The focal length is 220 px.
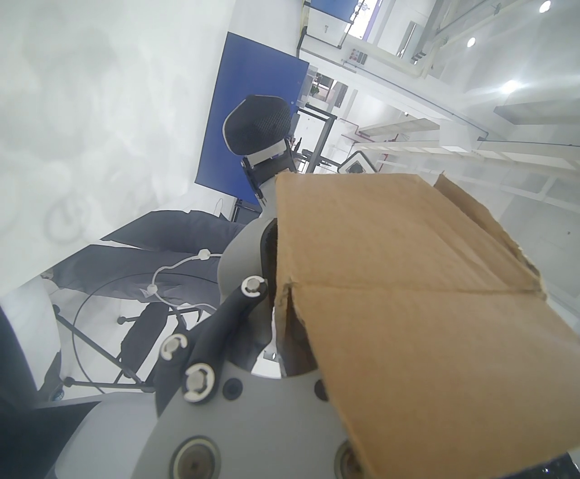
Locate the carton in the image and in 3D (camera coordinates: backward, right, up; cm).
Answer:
(399, 290), at (-7.2, 4.0, -1.7)

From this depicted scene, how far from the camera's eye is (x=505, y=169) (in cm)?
441.7

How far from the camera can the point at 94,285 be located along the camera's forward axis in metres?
0.776

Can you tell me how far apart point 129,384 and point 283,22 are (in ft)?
15.988

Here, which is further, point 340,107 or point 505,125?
point 340,107

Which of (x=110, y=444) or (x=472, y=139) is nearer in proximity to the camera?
(x=110, y=444)

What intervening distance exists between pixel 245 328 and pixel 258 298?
0.041 feet

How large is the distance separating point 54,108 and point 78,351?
162.7 centimetres

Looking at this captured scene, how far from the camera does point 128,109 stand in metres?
0.269

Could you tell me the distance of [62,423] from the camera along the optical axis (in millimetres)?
395

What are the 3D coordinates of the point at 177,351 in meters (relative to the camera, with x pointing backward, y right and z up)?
(-0.069, -0.034, -0.036)

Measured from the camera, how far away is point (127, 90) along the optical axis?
25.6 centimetres

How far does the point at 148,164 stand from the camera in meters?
0.359

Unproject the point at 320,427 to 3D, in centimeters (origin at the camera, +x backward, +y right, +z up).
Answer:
(-5.0, 0.9, -4.5)

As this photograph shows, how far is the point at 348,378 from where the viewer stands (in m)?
0.055

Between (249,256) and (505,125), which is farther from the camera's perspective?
(505,125)

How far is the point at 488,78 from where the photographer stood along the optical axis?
4049 millimetres
